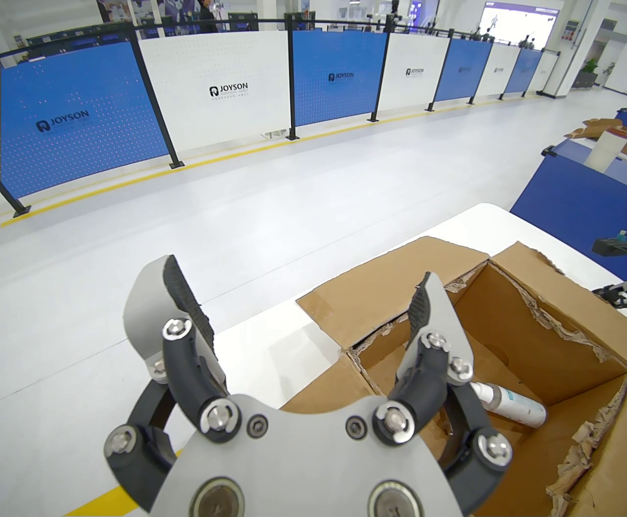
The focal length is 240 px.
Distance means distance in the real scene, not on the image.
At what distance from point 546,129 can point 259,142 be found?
484.8 centimetres

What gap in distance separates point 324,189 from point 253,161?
0.902 meters

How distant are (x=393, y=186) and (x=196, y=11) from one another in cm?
466.5

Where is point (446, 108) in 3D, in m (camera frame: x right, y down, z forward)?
(2.572, -2.804, 4.063)

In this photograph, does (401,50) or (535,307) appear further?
(401,50)

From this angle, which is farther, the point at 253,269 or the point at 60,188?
the point at 60,188

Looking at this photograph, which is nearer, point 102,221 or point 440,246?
point 440,246

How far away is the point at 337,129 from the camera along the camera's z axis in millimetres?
3162

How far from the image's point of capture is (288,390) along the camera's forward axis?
377 mm

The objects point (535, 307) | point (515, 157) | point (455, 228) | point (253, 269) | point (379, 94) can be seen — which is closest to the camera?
point (535, 307)

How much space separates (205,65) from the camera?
201.0cm

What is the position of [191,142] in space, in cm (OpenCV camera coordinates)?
(-114.2, -122.1, 231.0)

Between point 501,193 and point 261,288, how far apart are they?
94.99 inches

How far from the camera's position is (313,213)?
6.062 ft

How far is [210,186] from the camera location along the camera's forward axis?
2.110 metres

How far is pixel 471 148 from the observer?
2.831 meters

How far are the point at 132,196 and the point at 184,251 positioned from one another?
992mm

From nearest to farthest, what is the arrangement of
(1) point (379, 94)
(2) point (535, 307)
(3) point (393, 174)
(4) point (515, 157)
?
1. (2) point (535, 307)
2. (3) point (393, 174)
3. (4) point (515, 157)
4. (1) point (379, 94)

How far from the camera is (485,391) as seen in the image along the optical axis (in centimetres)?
32.2

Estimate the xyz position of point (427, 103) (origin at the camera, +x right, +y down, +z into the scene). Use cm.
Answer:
(212.0, -275.3, 387.3)

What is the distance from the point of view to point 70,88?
160.9 cm

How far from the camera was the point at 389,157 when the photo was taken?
8.440 ft

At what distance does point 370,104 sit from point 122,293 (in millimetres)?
3721
